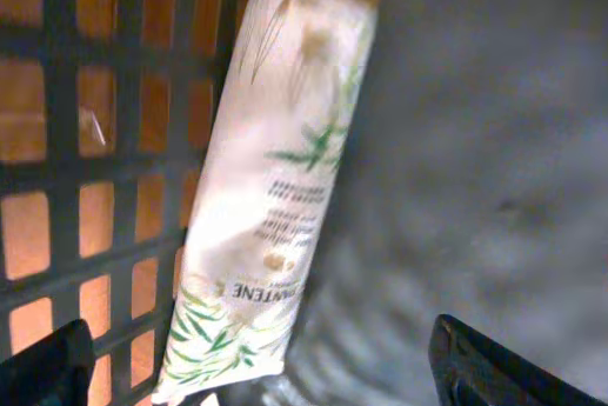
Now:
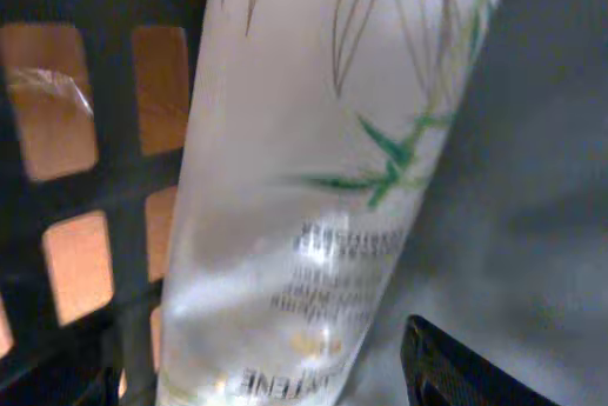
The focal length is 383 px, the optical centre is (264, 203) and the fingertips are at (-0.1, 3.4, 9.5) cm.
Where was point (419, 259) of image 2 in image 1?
[336, 224]
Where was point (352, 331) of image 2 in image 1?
[299, 254]
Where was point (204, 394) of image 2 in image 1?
[209, 299]
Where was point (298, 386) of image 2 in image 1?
[268, 292]
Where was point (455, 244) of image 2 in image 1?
[356, 211]
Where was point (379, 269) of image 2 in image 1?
[314, 211]
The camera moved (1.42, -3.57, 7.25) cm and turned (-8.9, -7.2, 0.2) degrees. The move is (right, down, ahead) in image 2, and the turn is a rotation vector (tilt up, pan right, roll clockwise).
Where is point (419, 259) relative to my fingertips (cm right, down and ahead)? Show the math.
Match in image 1: (336, 224)
Lens distortion: small
With the camera's turn undone = (336, 224) rotated by (8.9, 7.2, -0.2) degrees = (388, 164)
Disparity in y = 164 - 259 = -95 px
Pixels from centre = 164 - 203 = -39 px
Depth = (focal length * move down - pixels from centre * move ahead) / disparity = (383 * (-3.57) - (-39) * 7.25) / (-95) = (-1367.31 - (-282.75)) / (-95) = -1084.56 / (-95) = 11.4 cm
Right of the camera = (x - centre x) * depth / focal length = (419 - 264) * 11.4 / 383 = 4.6 cm
Down from the camera = (y - centre y) * depth / focal length = (259 - 203) * 11.4 / 383 = 1.7 cm
Offset = (right, down, depth) - fingertips = (4.6, 1.7, 11.4) - (-0.1, 3.4, 9.5) = (4.7, -1.7, 1.9) cm
If I closed now, would that point be between the fingertips? no
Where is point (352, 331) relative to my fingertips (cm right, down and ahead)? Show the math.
Match in image 1: (299, 254)
Lens distortion: small
With the camera's turn undone = (299, 254) rotated by (8.9, 7.2, -0.2) degrees = (348, 194)
Disparity in y = 194 - 331 = -137 px
Pixels from centre = 194 - 203 = -9 px
Depth = (focal length * move down - pixels from centre * move ahead) / disparity = (383 * (-3.57) - (-9) * 7.25) / (-137) = (-1367.31 - (-65.25)) / (-137) = -1302.06 / (-137) = 9.5 cm
Right of the camera = (x - centre x) * depth / focal length = (352 - 264) * 9.5 / 383 = 2.2 cm
Down from the camera = (y - centre y) * depth / focal length = (331 - 203) * 9.5 / 383 = 3.2 cm
Offset = (right, down, depth) - fingertips = (2.2, 3.2, 9.5) - (-0.1, 3.4, 9.5) = (2.3, -0.2, 0.0) cm
If I closed now, would that point be between the fingertips? maybe
